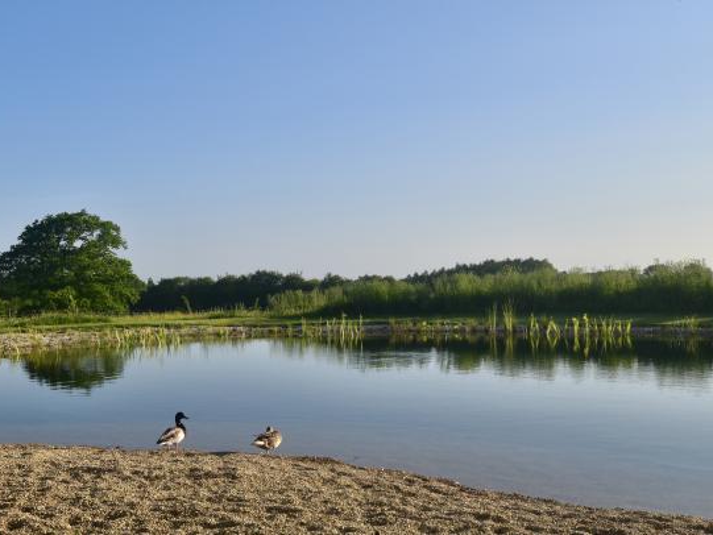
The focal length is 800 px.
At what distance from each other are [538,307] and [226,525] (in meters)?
37.4

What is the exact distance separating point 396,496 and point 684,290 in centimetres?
3430

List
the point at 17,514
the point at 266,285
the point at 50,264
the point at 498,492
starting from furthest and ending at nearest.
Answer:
the point at 266,285 > the point at 50,264 > the point at 498,492 > the point at 17,514

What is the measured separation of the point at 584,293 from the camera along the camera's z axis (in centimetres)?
4179

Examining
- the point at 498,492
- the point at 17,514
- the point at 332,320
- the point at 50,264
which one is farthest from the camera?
the point at 50,264

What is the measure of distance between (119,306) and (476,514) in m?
49.8

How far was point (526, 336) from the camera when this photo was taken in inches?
1303

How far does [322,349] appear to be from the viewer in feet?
95.5

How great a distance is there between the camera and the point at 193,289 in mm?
72649

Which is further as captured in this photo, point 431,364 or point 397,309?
point 397,309

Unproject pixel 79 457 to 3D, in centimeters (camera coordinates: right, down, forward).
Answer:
(-348, 239, 993)

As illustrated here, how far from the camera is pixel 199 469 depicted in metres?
9.27

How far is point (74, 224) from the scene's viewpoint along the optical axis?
5526cm

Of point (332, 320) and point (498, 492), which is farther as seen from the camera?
point (332, 320)

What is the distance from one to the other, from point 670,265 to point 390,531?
124ft

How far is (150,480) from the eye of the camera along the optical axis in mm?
8588

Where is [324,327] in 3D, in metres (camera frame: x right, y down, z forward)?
(-1.54, 2.92, 38.94)

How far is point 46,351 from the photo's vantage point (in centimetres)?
2931

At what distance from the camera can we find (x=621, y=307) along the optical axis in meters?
40.5

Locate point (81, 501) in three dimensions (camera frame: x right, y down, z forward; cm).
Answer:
(-261, 222, 750)

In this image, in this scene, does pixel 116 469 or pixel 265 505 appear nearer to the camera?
pixel 265 505

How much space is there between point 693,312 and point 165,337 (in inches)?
947

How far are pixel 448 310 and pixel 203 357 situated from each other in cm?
2124
